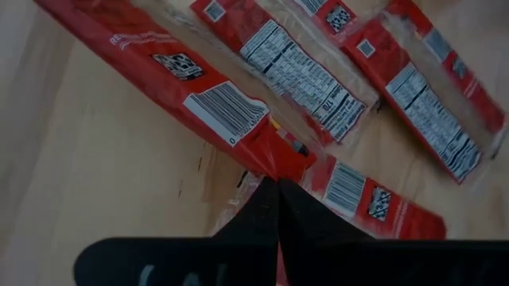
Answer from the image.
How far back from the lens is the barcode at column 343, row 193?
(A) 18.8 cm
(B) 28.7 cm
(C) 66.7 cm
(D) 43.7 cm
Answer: A
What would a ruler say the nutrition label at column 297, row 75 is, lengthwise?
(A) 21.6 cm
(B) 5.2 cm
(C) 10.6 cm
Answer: C
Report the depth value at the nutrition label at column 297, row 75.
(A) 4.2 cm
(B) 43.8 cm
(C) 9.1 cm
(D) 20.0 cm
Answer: D
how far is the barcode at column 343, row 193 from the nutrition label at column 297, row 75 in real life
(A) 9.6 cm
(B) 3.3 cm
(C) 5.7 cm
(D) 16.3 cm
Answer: A
